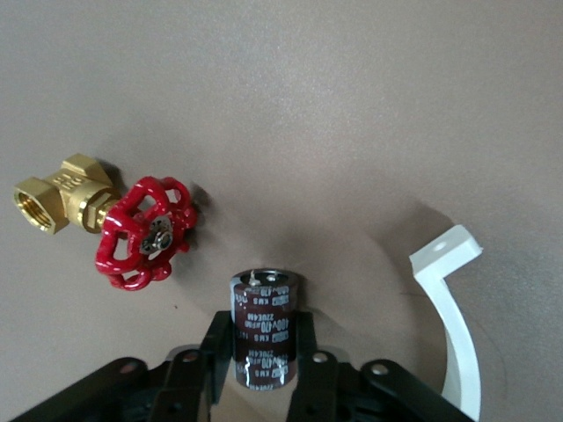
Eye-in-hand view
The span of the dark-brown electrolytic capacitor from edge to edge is 2.7 cm.
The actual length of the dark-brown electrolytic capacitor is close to 5.2 cm.
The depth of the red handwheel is 12.8 cm.
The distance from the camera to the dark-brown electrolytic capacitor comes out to 14.1 cm.
